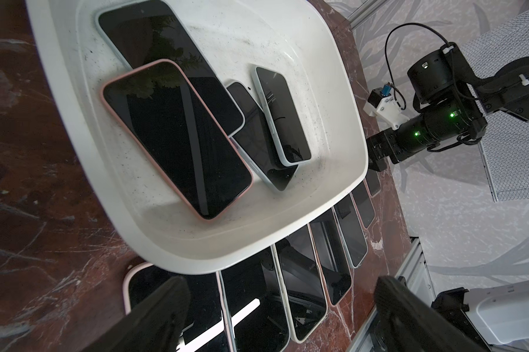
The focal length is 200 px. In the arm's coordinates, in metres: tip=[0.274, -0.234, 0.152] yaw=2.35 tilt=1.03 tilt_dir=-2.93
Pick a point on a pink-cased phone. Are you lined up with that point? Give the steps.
Pink-cased phone: pixel (163, 60)
Going straight down, the gripper lands at: (222, 275)
Error right in the picture: about -0.058 m
Error up in the picture: about 0.179 m
Picture right, in the arm's axes = (cos(yaw), sin(yaw)) = (cos(2.35), sin(2.35)) = (-0.703, 0.711)
Picture up, in the arm's axes = (-sin(yaw), cos(yaw)) = (-0.711, -0.703)
Move = error right * picture right + error up * picture up = -0.058 * (-0.703, 0.711) + 0.179 * (-0.711, -0.703) = (-0.086, -0.167) m
Goal = tip + move = (0.274, -0.234) + (-0.086, -0.167) = (0.188, -0.401) m
Distance to move = sqrt((-0.086)^2 + (-0.167)^2) = 0.188 m
Lined up (within 0.02 m)? 0.188 >= 0.02, so no
